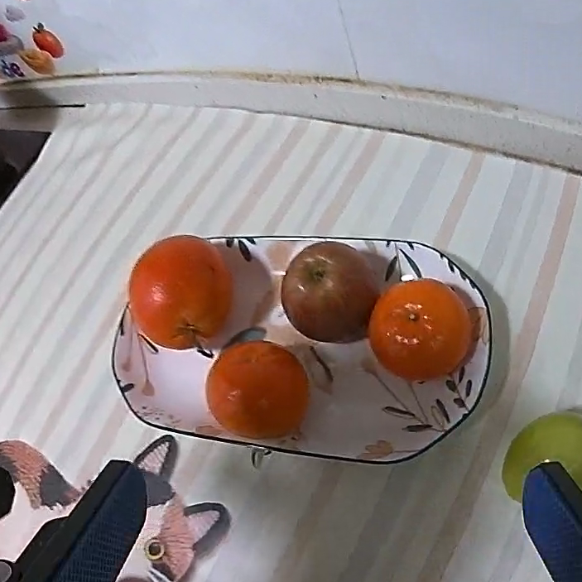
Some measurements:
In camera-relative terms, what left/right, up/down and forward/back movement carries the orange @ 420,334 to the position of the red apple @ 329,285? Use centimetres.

5.3 centimeters left, 2.9 centimeters up, 1.5 centimeters forward

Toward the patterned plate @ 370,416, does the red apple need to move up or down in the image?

Down

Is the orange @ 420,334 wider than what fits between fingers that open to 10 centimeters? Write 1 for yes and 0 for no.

0

